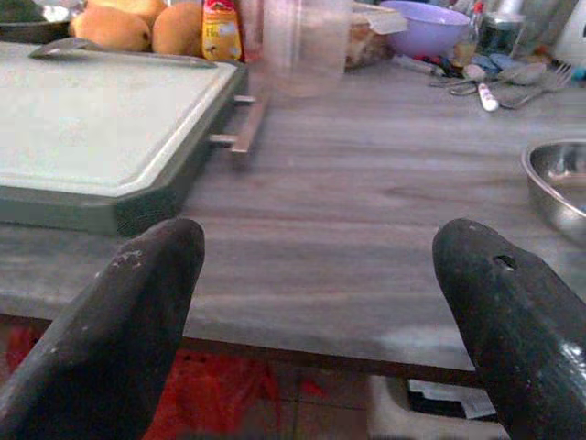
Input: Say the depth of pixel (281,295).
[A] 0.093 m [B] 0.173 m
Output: [B] 0.173 m
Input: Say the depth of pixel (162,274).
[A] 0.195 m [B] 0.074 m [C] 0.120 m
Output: [B] 0.074 m
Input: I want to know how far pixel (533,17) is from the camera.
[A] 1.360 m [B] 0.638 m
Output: [B] 0.638 m
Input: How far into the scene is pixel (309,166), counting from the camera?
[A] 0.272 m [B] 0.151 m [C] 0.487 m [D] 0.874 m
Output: [A] 0.272 m
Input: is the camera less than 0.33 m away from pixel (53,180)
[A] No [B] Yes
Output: [B] Yes
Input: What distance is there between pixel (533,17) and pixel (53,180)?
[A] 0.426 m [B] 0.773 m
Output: [B] 0.773 m
